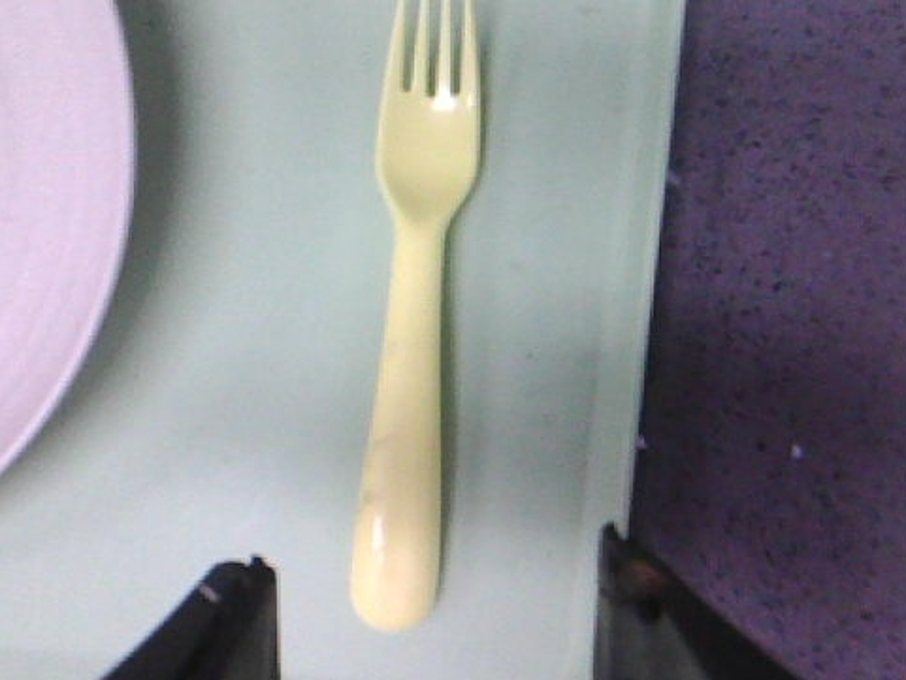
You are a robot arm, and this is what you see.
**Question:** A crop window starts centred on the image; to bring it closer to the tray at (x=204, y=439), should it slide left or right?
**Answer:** left

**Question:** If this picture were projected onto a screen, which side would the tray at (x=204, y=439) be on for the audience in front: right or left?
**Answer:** left

